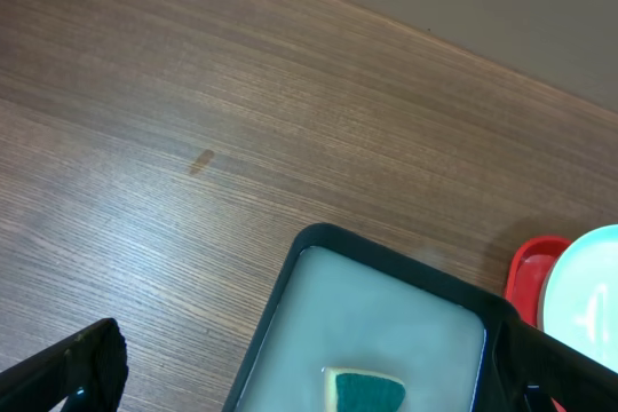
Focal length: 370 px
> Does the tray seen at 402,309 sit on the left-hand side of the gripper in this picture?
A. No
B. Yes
A
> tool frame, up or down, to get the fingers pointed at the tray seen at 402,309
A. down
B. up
A
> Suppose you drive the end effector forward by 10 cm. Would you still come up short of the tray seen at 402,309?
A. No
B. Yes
B
